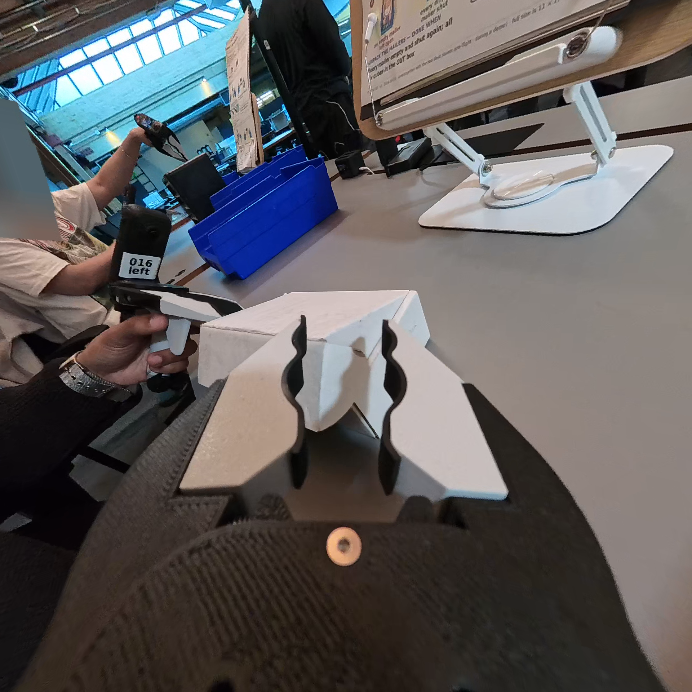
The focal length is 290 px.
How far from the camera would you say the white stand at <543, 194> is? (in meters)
Looks like 0.327 m.
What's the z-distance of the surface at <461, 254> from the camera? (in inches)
Close to 12.8 in.
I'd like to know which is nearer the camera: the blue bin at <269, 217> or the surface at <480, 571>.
The surface at <480, 571> is nearer.
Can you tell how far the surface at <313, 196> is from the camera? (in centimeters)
It's about 58.9 cm away.
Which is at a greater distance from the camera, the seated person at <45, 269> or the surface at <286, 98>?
Looks like the surface at <286, 98>.
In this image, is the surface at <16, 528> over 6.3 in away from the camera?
yes
